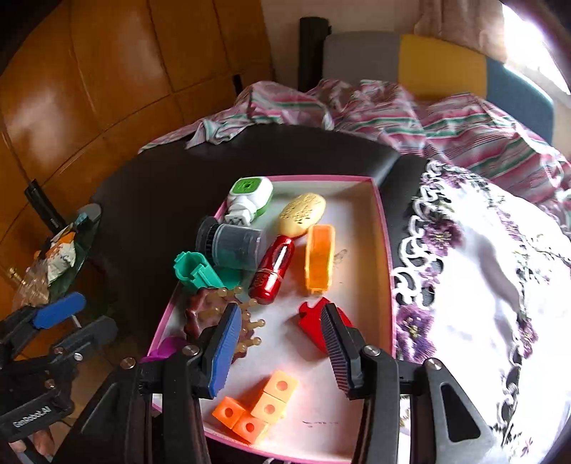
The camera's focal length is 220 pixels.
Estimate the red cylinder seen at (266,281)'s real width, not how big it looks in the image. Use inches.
1 inch
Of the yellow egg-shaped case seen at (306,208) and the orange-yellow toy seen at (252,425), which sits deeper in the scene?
the yellow egg-shaped case
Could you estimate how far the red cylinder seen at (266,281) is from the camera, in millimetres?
193 millimetres
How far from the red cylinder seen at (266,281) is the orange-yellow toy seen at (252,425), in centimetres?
12 centimetres
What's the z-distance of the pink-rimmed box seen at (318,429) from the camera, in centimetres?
12 centimetres
